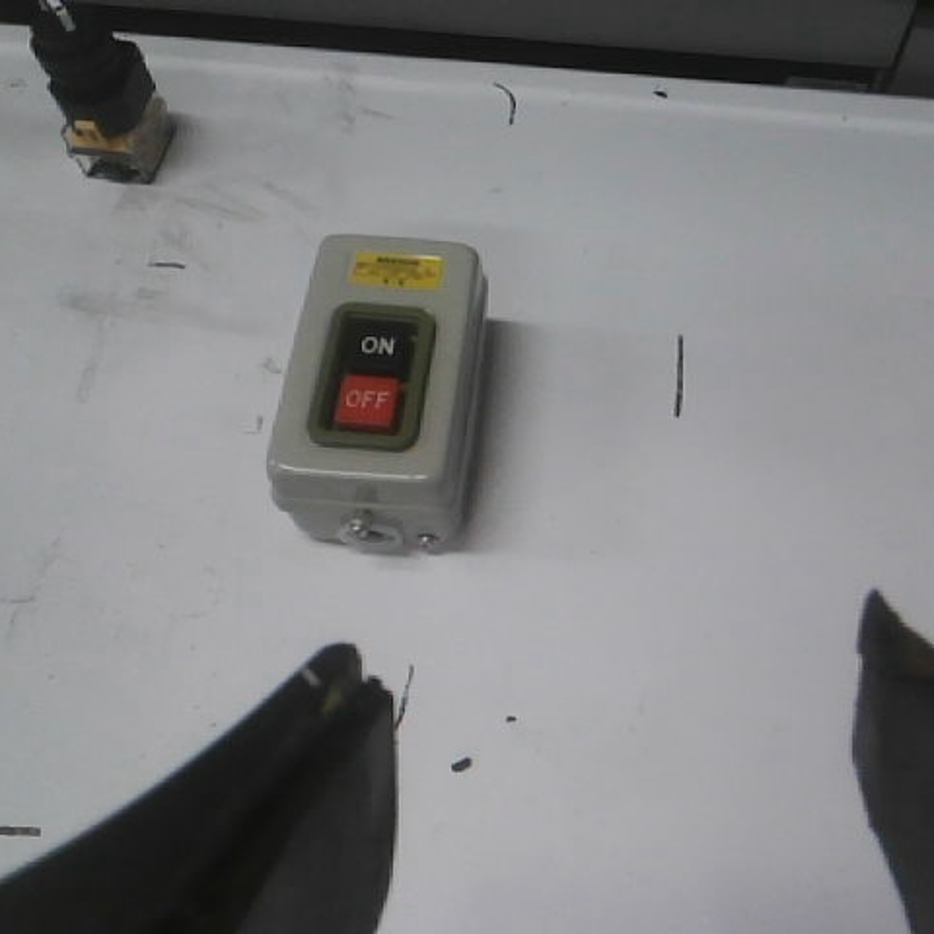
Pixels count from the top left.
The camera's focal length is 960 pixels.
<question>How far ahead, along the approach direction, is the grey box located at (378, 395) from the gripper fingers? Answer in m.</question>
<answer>0.186</answer>
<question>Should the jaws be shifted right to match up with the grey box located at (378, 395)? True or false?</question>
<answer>False</answer>
